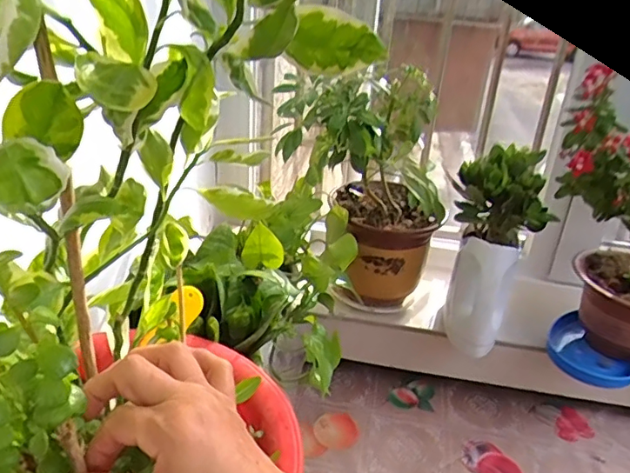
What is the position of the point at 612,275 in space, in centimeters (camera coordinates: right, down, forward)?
(45.8, 6.0, 84.9)

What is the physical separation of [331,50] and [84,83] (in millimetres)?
116

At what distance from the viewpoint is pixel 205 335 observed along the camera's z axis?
54.0cm

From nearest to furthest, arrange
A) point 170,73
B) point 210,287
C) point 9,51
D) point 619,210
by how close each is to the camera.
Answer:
point 9,51 < point 170,73 < point 210,287 < point 619,210

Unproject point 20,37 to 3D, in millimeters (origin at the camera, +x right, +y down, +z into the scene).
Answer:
(-110, -74, 206)

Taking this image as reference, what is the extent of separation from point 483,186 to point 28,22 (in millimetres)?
676

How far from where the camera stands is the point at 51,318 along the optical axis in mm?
277

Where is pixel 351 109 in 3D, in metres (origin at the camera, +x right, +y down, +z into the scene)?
(0.050, -0.170, 0.740)

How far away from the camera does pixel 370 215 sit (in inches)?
34.52

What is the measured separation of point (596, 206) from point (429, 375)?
1.247 ft

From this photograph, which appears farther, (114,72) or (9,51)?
(114,72)

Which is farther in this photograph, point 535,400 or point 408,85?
point 535,400

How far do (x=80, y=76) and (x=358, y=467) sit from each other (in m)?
0.716

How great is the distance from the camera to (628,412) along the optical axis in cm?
89.6

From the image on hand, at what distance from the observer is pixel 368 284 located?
89.1cm

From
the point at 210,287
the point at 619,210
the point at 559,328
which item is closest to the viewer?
the point at 210,287

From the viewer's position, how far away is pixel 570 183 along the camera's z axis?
77.1 centimetres

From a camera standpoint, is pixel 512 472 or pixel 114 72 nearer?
pixel 114 72

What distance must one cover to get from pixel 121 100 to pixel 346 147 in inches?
20.82

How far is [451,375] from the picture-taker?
0.936 metres

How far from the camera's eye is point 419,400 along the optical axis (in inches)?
36.85

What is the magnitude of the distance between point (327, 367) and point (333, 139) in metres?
0.308

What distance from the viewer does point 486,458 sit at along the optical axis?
0.829 metres
